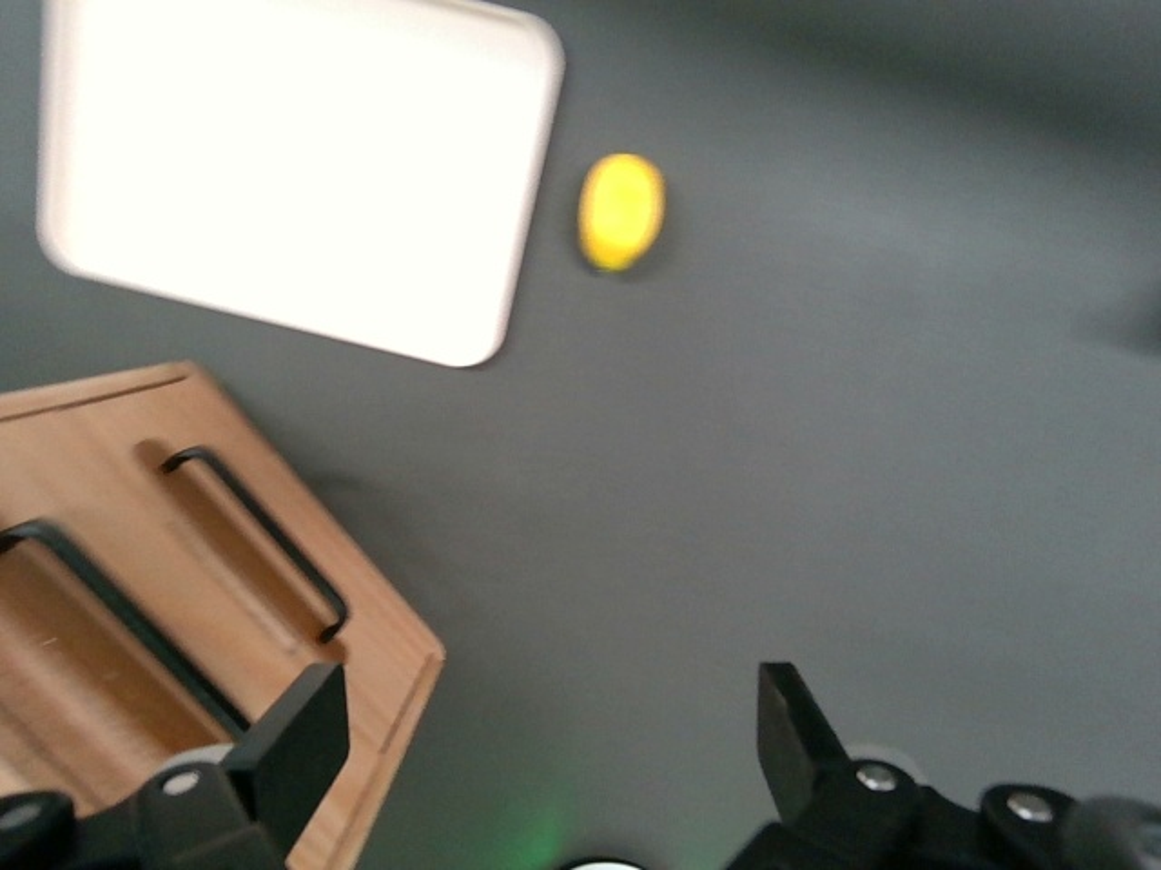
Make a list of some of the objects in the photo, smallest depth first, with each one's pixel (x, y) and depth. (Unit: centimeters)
- wooden drawer box: [153, 475], 47.0 cm
- yellow lemon: [621, 205], 51.0 cm
- white tray: [365, 173], 54.7 cm

